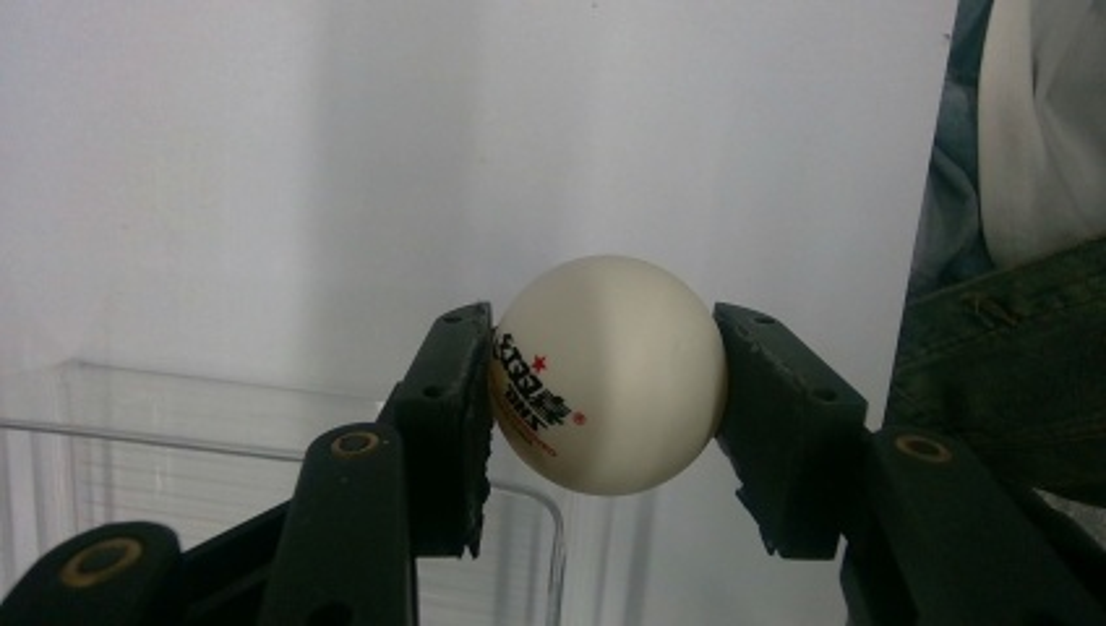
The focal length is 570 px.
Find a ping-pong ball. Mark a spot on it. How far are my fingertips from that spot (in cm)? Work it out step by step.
Where the fingertips would meet: pixel (604, 345), depth ~ 11.2 cm
Ping-pong ball: pixel (609, 376), depth ~ 7.1 cm
Ahead = object depth - fingertip depth = 7.1 - 11.2 = -4.1 cm
Right of the fingertips ~ -0.3 cm
Down from the fingertips ~ 0.1 cm
Straight-line distance = sqrt(ahead**2 + right**2 + down**2) = sqrt((-4.1)**2 + (-0.3)**2 + 0.1**2) = 4.1 cm
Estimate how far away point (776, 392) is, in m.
0.070
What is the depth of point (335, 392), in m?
0.253
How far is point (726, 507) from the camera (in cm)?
24.1
